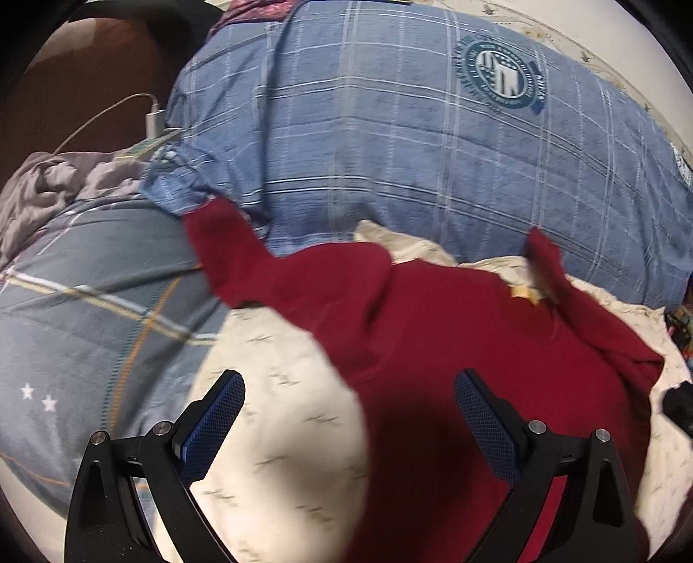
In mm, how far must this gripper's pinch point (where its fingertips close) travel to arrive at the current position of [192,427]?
80

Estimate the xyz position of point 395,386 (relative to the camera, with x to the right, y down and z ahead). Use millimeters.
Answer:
(39, 75, 212)

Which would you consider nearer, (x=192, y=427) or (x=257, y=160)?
(x=192, y=427)

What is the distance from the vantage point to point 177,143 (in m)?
0.384

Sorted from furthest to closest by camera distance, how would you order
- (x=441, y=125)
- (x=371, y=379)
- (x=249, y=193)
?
(x=249, y=193), (x=441, y=125), (x=371, y=379)

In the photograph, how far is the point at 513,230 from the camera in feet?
1.315

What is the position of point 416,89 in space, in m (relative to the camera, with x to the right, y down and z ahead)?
(0.112, -0.341, 0.338)

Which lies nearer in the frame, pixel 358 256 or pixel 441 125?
pixel 358 256

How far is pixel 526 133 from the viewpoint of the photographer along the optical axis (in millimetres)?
324

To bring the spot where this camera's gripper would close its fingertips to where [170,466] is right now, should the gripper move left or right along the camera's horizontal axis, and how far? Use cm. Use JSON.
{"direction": "left", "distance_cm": 4.7}

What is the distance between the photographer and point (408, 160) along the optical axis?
15.45 inches

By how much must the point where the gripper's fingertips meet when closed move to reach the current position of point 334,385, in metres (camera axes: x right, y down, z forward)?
(-0.011, 0.042, 0.094)

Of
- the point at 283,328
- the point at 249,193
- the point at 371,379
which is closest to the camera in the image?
the point at 371,379

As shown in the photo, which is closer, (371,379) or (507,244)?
(371,379)

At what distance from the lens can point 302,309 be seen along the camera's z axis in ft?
0.908

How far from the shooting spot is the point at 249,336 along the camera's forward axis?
269mm

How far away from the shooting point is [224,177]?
0.404m

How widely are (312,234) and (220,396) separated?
0.378 metres

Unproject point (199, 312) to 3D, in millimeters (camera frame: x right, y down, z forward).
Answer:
(-182, 20, 295)

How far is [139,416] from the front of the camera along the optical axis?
0.185m

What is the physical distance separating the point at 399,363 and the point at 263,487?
5.96 inches

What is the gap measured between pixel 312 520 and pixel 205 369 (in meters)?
0.175

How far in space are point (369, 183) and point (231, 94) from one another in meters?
0.325

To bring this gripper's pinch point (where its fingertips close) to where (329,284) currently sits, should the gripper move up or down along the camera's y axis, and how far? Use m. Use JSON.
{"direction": "up", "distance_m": 0.047}

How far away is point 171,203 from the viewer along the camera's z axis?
13.49 inches

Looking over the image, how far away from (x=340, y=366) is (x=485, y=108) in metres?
0.456

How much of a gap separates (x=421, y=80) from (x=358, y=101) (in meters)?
0.115
